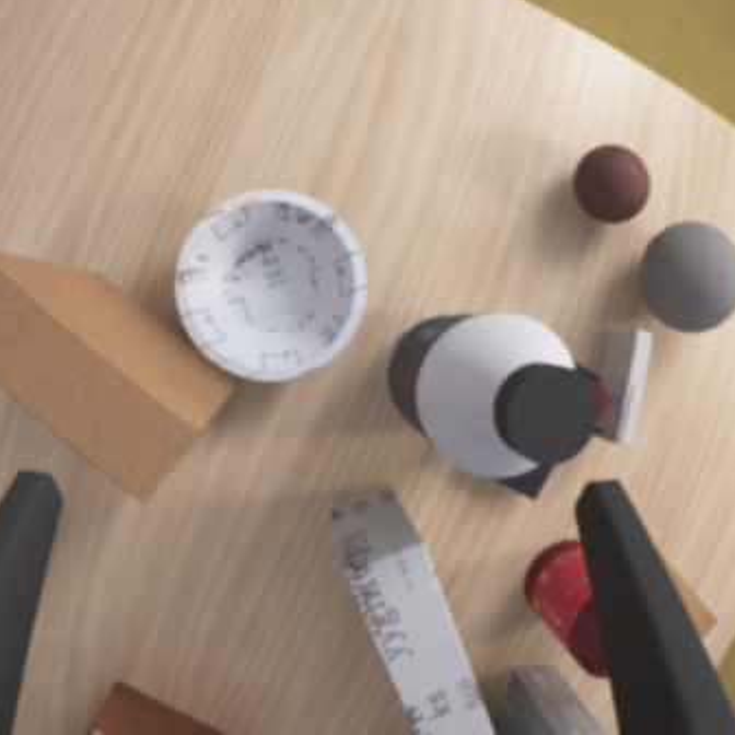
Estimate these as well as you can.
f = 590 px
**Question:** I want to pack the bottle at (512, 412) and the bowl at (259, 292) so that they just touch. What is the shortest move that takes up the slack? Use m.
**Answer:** 0.023

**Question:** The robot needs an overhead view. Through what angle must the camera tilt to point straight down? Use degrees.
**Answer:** 9

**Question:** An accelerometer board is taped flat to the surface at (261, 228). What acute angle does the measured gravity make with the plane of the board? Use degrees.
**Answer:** 31

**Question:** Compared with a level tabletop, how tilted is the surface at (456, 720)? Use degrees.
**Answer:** 0

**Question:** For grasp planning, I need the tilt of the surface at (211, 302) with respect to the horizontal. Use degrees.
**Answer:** 59

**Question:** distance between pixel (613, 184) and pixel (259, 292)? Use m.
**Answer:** 0.185

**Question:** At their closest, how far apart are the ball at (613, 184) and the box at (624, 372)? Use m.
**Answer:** 0.056

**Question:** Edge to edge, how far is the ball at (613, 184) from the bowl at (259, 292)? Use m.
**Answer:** 0.122

